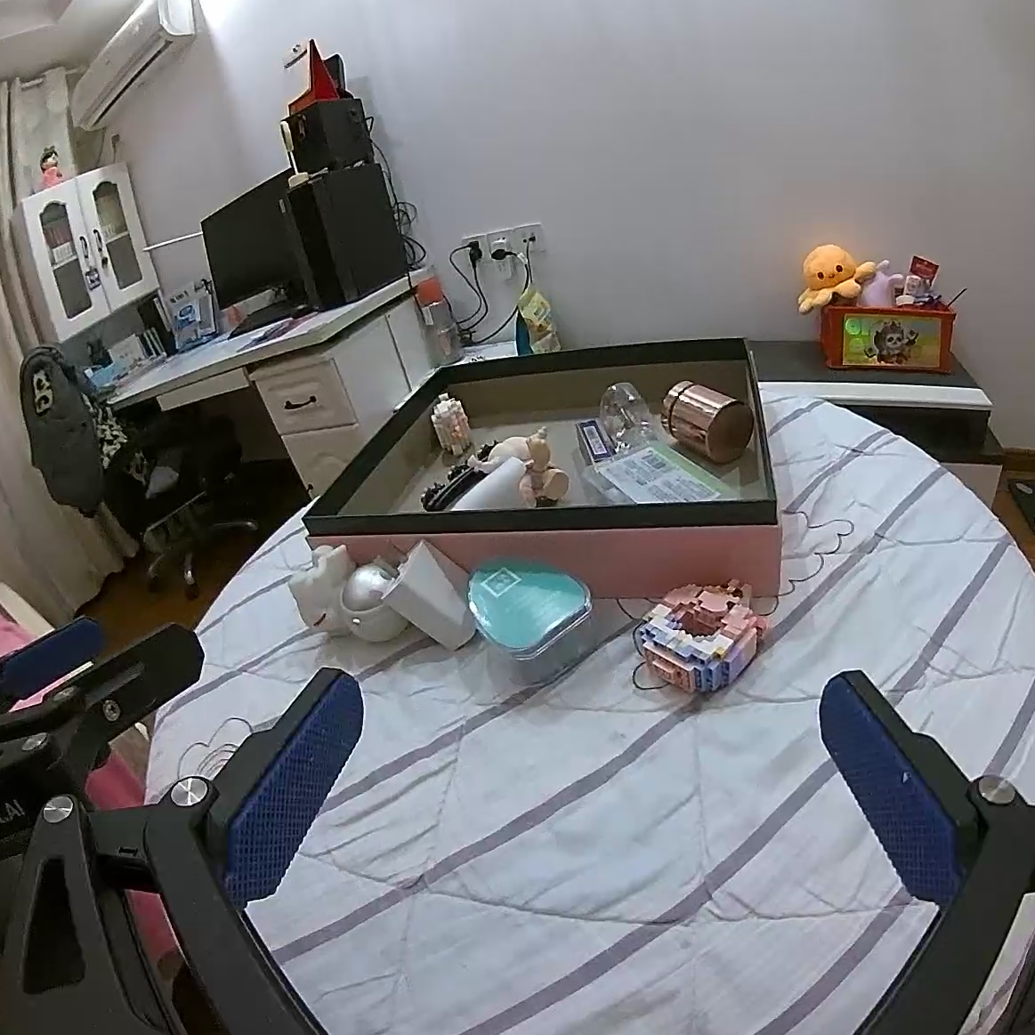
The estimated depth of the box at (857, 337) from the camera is 113.0 cm.
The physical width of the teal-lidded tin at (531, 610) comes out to 6.8 cm.
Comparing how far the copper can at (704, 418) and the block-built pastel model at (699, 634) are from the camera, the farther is the copper can.
